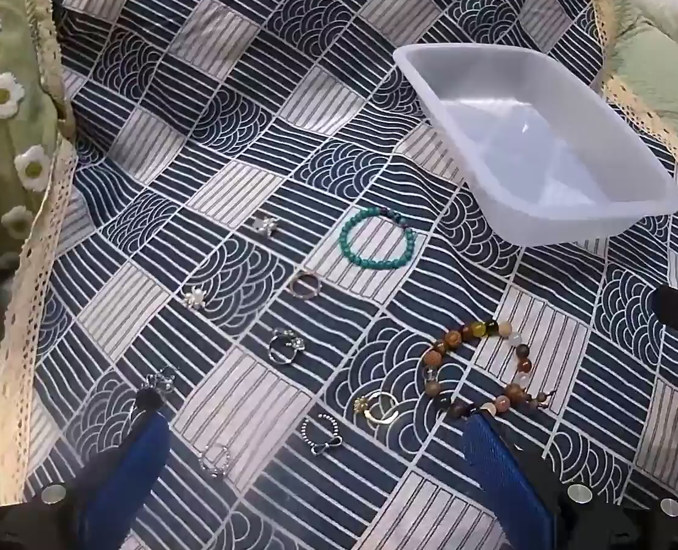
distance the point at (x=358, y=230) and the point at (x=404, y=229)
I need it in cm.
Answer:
roughly 3.7 cm
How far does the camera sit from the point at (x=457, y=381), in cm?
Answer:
Maybe 22.6 cm.
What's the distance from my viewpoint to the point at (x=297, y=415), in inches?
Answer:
It's roughly 8.7 in from the lens.
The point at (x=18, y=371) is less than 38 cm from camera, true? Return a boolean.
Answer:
true
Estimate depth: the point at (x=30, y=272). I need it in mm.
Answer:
I'd say 265 mm.
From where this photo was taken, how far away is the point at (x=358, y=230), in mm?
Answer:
It's about 304 mm away.
